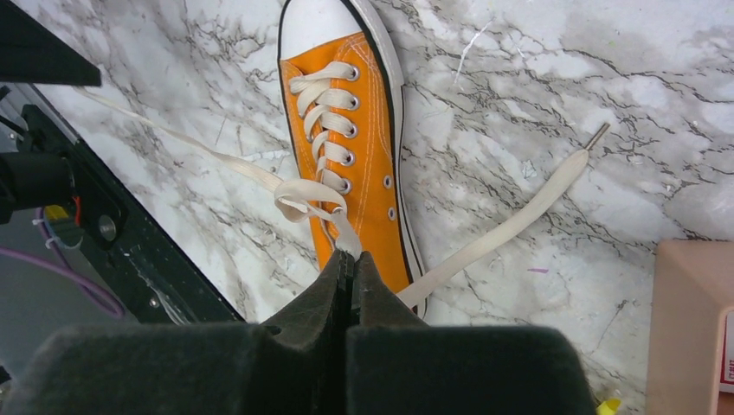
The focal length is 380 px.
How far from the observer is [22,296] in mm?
566

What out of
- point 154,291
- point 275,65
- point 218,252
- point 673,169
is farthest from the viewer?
point 154,291

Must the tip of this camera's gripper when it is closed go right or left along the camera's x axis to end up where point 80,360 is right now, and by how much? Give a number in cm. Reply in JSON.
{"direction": "left", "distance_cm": 1.9}

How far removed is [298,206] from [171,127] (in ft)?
0.68

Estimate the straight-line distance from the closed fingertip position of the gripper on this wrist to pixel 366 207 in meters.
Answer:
0.09

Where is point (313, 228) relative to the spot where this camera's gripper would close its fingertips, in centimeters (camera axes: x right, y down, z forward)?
(-3.2, -0.6, 10.5)

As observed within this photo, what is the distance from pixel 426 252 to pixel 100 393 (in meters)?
0.25

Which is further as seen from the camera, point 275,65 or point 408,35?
point 275,65

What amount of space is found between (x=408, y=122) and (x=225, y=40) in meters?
0.18

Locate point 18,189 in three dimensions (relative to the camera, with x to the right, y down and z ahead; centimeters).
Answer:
(-36.1, -2.1, 38.2)

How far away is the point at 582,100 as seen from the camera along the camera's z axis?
214 mm

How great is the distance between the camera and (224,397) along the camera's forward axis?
0.03 meters

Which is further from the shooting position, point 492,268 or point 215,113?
point 215,113

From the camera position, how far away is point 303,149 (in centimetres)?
24.8

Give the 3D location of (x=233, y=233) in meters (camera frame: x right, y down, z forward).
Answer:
(-0.127, 0.022, 0.351)

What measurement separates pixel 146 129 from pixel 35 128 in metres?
0.20

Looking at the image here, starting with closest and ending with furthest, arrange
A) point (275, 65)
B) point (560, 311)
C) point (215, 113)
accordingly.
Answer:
point (560, 311) → point (275, 65) → point (215, 113)

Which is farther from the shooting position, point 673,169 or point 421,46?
point 421,46

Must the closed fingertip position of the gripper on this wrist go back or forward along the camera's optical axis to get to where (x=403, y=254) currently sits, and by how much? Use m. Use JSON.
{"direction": "forward", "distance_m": 0.104}

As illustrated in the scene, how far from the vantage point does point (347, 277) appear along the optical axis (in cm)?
11.1

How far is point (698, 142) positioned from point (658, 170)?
22mm

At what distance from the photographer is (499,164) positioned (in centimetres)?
24.0

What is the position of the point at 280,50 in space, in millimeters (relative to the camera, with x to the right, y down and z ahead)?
(-59, -106, 248)

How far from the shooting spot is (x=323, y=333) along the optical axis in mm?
70

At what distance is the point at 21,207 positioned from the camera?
39.4 cm

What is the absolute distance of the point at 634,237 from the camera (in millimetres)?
216

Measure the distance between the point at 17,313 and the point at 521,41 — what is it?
2.571 feet
